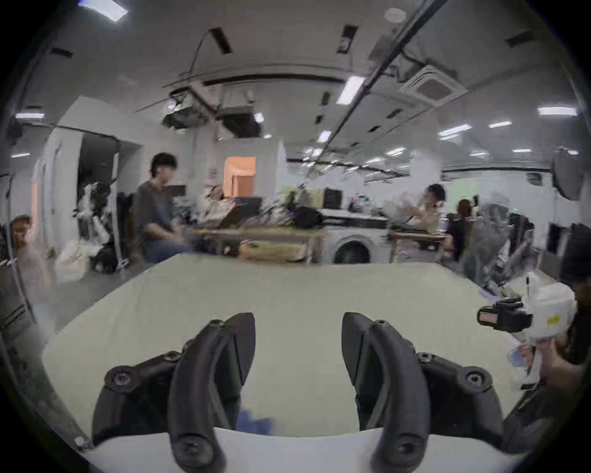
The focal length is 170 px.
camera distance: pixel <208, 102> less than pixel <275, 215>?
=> No
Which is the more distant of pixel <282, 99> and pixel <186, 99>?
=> pixel <282, 99>
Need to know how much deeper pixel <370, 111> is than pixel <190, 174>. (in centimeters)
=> Approximately 89 cm.
